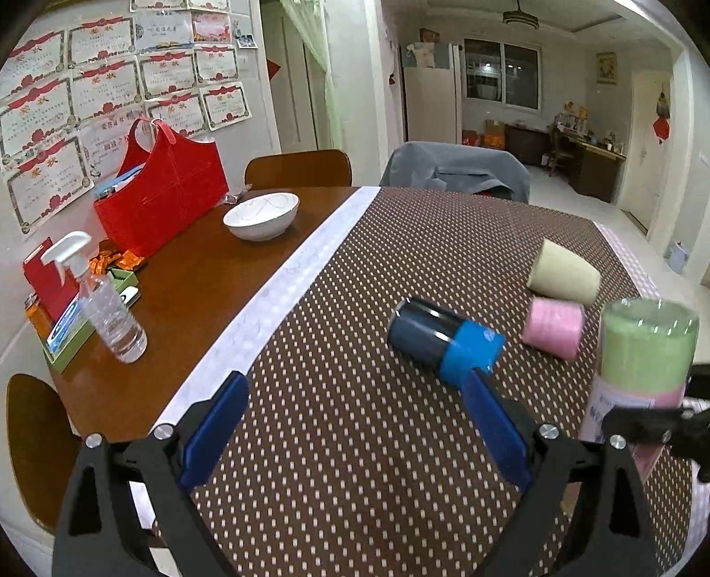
(1) The point at (166, 208) and the point at (434, 391): which is further from the camera?
Solution: the point at (166, 208)
(2) the depth at the point at (288, 79)? Measure in metres.
Solution: about 1.745 m
(3) Check the photo: how much farther is the point at (403, 88) than the point at (197, 444)? Measure in metres.
Solution: about 2.858 m
(4) How far does the camera sit from the point at (392, 328)? Measure in metres.
Solution: about 0.274 m
(5) I'd like the distance from the camera to the point at (527, 155). Measure in metres.
Solution: about 3.497 m
